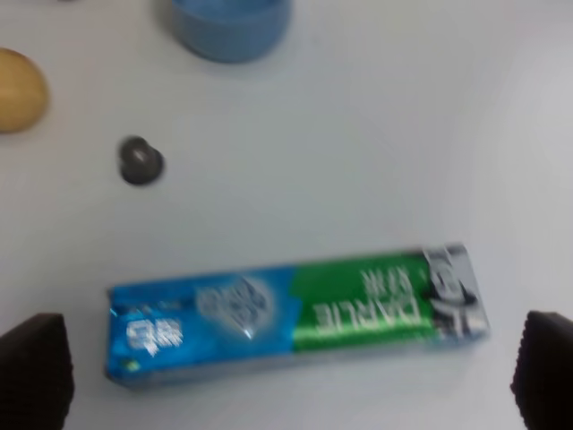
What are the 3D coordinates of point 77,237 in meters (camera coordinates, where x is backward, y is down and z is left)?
(-0.383, 0.014, 0.146)

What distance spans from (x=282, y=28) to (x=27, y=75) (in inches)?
8.12

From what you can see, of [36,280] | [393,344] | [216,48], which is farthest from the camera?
[216,48]

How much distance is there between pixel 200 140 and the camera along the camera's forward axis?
423 mm

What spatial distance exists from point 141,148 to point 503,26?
1.080 ft

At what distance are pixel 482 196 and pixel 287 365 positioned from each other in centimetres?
18.9

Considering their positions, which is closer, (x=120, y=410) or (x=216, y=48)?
(x=120, y=410)

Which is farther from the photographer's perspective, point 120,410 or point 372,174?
point 372,174

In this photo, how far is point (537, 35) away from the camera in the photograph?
47.3 centimetres

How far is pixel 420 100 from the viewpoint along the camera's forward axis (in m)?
0.440

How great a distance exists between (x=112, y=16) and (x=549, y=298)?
422 millimetres

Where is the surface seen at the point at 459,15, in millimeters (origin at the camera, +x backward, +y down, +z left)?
(-485, -180, -156)

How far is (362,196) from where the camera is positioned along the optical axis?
397 millimetres

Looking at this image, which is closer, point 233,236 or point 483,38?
point 233,236

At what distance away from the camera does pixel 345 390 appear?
13.06 inches

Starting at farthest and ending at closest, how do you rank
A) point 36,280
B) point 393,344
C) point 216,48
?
point 216,48
point 36,280
point 393,344

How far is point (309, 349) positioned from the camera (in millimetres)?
297

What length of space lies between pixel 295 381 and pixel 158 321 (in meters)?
0.094

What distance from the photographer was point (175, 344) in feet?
0.970

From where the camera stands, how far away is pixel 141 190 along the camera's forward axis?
40.1 centimetres

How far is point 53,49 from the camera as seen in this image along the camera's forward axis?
18.39 inches

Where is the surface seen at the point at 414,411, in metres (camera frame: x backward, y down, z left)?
(-0.326, 0.116, -0.078)

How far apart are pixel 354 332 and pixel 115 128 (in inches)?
9.97
